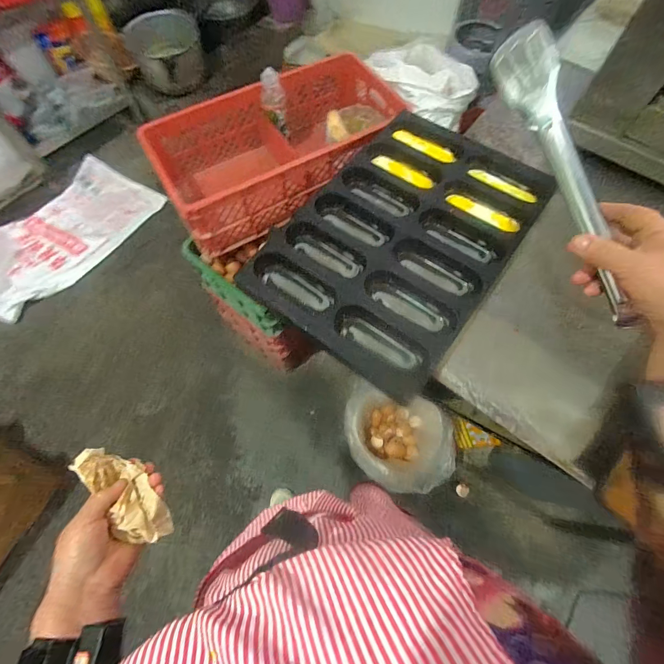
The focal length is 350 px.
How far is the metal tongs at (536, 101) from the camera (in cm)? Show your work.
Endpoints: (528, 23), (617, 325)
Real span ~ 28.9 cm
Span in the image = sqrt((617 - 528)**2 + (325 - 23)**2) = 315 px
Distance from the camera = focal length * real span / span in the image = 350 * 28.9 / 315 = 32.1 cm
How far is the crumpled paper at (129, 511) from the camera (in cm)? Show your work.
Endpoints: (92, 448), (154, 543)
Real span ~ 12.5 cm
Span in the image = sqrt((154 - 92)**2 + (543 - 448)**2) = 113 px
Distance from the camera = focal length * real span / span in the image = 350 * 12.5 / 113 = 38.7 cm
